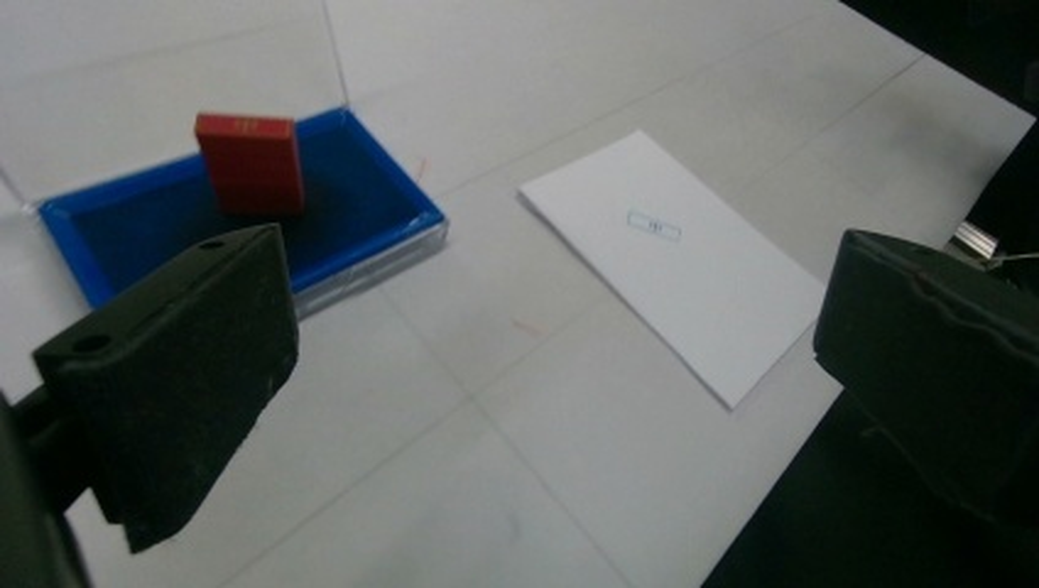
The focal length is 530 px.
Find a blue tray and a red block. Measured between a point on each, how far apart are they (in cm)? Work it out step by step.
Blue tray: pixel (371, 214), depth ≈ 23.4 cm
Red block: pixel (251, 165), depth ≈ 19.8 cm
Offset across the image ≈ 3.7 cm
Depth offset = 23.4 - 19.8 = 3.6 cm
Straight-line distance = √(offset across the image² + depth offset²) = √(3.7² + 3.6²) = 5.2 cm
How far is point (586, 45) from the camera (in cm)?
37.6
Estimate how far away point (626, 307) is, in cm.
25.5
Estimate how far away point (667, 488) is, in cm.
21.0
